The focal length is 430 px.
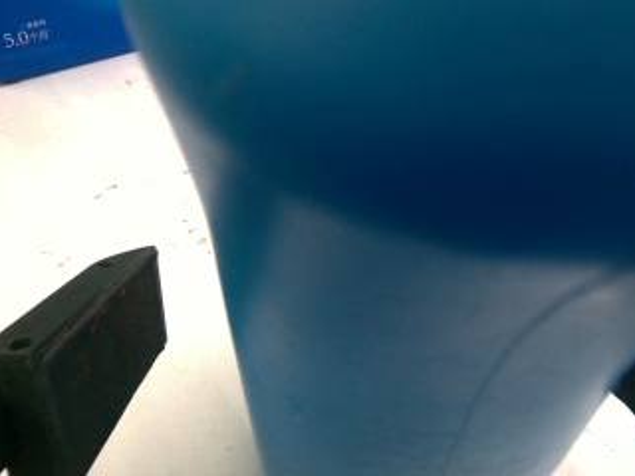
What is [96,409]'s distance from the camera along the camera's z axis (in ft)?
0.24

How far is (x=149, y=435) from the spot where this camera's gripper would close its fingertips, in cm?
10.7

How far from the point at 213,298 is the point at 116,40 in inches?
12.00

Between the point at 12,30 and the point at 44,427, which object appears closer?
the point at 44,427

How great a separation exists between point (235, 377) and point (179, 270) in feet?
0.22

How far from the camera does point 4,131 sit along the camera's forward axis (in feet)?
0.99

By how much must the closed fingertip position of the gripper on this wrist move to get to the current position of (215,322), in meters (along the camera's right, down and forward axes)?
(-0.056, 0.031, 0.080)

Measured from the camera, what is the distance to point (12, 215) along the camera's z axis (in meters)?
0.24

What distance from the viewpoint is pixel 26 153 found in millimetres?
283

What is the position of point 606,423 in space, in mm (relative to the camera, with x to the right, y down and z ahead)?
(110, 71, 161)

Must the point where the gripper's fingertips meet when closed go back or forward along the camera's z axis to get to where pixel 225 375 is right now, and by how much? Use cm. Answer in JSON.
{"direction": "forward", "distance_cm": 6.2}

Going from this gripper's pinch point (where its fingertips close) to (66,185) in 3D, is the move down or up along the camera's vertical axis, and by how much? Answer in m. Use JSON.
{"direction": "up", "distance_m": 0.038}

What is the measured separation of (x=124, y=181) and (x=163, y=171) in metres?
0.02

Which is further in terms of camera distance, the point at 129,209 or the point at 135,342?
the point at 129,209

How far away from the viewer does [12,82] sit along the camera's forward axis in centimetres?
35.3

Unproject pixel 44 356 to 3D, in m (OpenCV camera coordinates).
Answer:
(-0.038, 0.016, 0.060)

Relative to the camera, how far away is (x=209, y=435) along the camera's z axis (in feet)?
0.52

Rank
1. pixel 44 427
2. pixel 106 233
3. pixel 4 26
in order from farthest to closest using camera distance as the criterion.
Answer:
pixel 4 26
pixel 106 233
pixel 44 427

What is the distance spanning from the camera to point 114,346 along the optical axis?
7.7cm

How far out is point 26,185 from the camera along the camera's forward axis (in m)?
0.26

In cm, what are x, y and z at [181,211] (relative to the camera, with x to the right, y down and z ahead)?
(-7.7, -1.5, 24.4)

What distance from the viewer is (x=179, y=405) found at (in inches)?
6.53

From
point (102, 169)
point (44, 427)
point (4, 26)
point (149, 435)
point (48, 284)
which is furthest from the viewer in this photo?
point (4, 26)

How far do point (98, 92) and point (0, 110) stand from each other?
0.226 feet

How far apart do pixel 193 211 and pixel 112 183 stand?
0.06 meters
